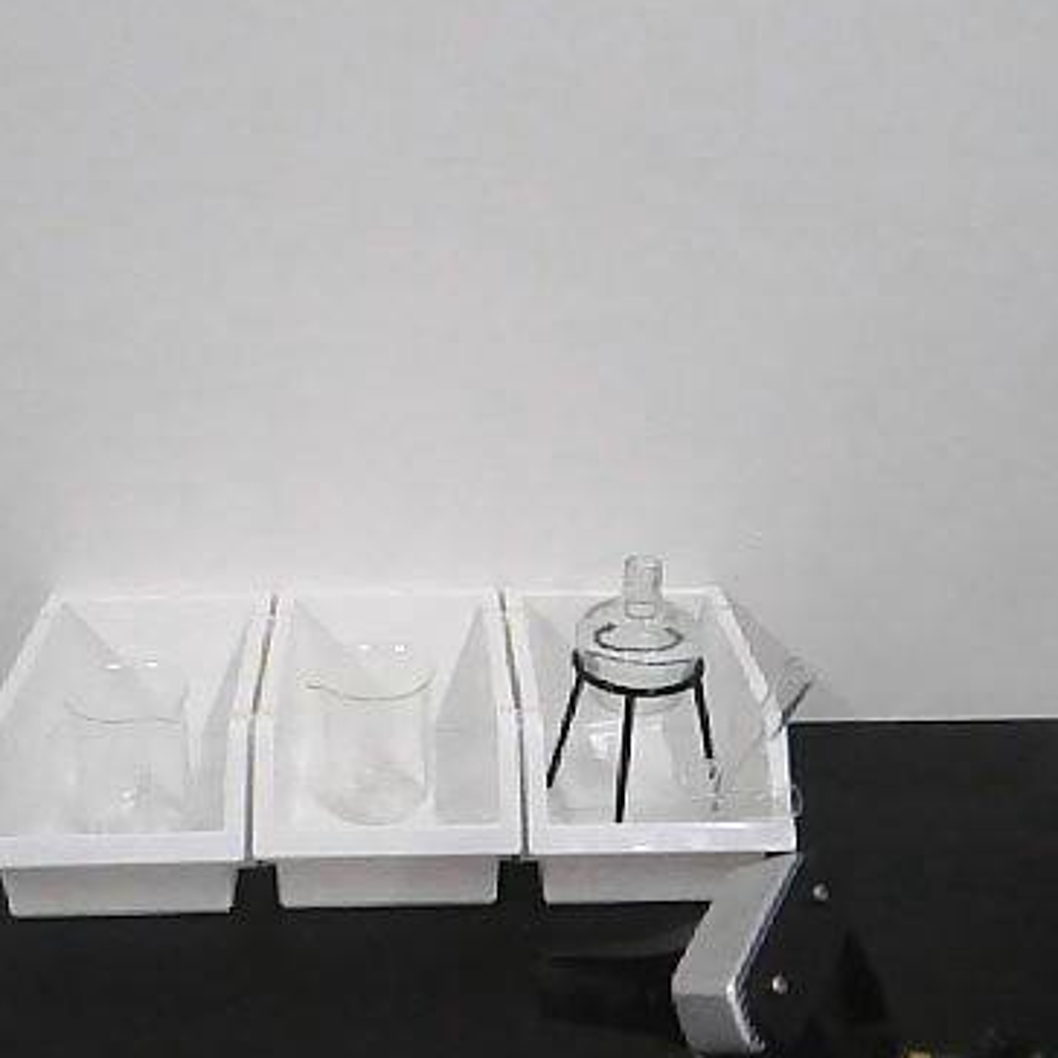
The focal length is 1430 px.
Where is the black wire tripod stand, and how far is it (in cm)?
(626, 722), 101.8 cm
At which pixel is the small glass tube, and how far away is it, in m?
(774, 725), 0.837 m
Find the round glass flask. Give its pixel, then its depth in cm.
(643, 637), 89.4 cm
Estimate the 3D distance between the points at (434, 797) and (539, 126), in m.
0.43
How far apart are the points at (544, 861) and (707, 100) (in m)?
0.47
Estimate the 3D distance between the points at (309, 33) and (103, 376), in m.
0.25
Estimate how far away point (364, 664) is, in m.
1.01
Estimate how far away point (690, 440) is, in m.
0.96
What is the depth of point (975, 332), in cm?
95.0
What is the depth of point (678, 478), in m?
0.98
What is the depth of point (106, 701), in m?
1.00
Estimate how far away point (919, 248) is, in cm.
92.6
